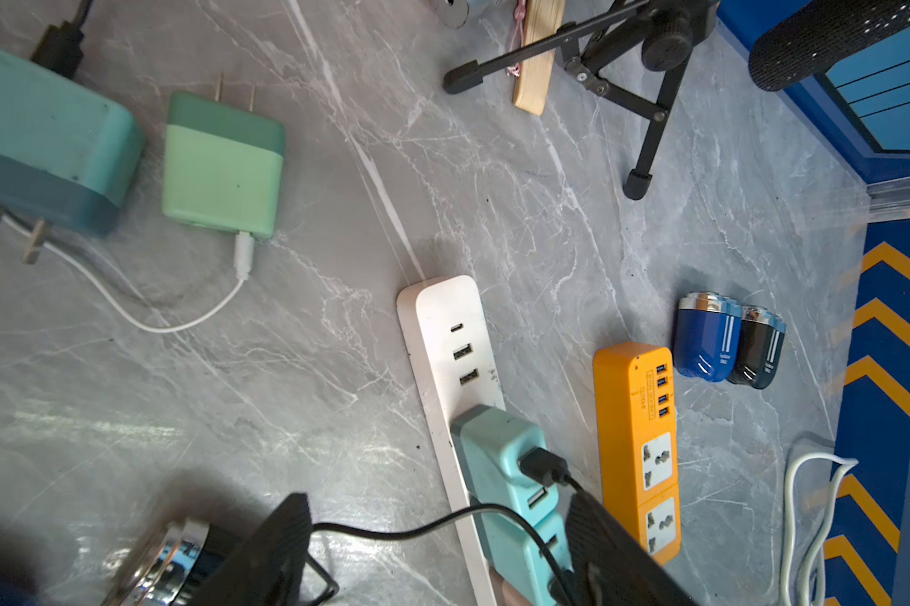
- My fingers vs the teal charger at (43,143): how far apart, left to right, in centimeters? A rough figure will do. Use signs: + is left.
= 14
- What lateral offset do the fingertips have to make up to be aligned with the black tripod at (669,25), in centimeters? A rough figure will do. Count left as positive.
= -11
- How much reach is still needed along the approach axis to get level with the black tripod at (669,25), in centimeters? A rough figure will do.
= 15
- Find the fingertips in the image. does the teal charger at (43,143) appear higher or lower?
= higher
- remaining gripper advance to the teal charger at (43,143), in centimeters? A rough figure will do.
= 7
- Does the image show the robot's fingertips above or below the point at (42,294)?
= below
